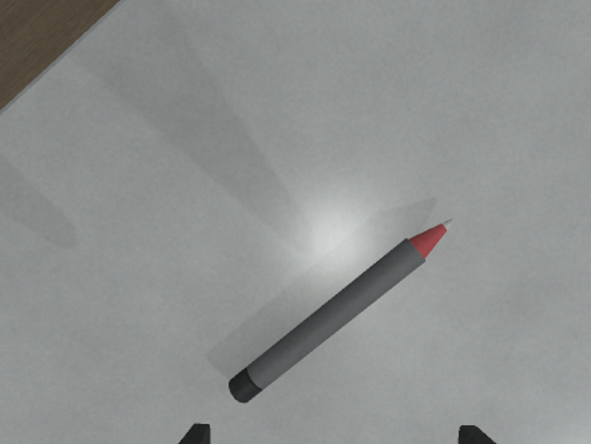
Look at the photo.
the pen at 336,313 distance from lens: 154 millimeters
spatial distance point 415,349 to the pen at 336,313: 35 millimeters
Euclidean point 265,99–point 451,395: 123 millimeters
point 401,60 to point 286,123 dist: 41 millimeters
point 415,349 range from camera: 166 millimeters
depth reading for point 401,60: 150 millimeters
